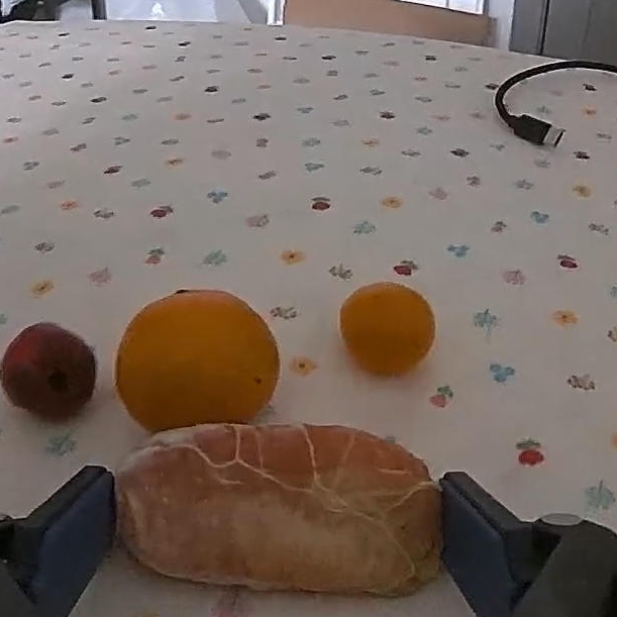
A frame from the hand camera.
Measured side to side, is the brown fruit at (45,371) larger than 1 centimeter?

yes

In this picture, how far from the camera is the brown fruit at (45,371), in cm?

18.2 centimeters

